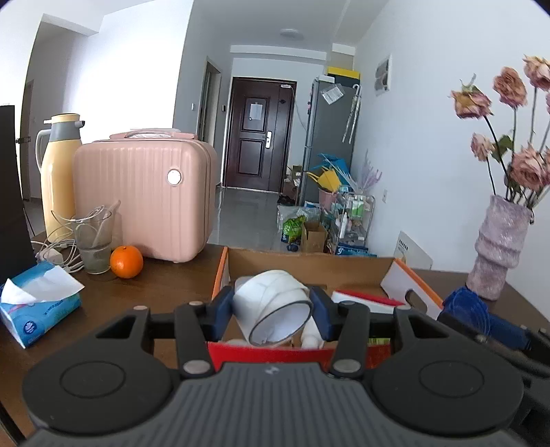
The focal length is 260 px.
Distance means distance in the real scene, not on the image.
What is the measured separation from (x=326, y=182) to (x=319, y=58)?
8.922ft

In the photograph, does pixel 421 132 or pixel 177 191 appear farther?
pixel 421 132

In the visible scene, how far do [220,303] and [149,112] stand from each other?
2953 mm

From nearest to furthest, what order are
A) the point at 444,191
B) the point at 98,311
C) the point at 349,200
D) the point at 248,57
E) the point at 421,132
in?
the point at 98,311 → the point at 444,191 → the point at 421,132 → the point at 349,200 → the point at 248,57

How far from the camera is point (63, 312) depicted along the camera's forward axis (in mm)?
270

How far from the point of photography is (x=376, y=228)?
191.6 centimetres

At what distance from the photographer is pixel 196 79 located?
2789 mm

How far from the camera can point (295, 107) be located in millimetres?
4370

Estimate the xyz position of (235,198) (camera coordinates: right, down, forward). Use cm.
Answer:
(-63.9, -52.1, 430.2)

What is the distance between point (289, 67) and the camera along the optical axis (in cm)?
406.8

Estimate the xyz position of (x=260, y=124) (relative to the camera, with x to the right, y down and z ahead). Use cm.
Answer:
(-23.6, -194.9, 452.5)

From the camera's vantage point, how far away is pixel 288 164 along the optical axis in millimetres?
4726

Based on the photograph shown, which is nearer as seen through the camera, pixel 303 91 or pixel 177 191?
pixel 177 191

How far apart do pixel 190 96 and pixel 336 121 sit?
70.86 inches

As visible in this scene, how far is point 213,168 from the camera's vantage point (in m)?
0.509

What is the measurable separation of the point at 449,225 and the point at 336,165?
167.0 centimetres

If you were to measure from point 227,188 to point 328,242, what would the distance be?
3.038 metres

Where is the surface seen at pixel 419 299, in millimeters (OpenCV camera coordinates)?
(250, 120, 378)

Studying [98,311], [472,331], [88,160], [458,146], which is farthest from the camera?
[458,146]

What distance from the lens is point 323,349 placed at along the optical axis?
23.5 centimetres

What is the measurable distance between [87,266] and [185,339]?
1.532 ft

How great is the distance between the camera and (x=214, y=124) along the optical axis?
3884mm

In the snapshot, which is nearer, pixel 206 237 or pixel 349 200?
pixel 206 237
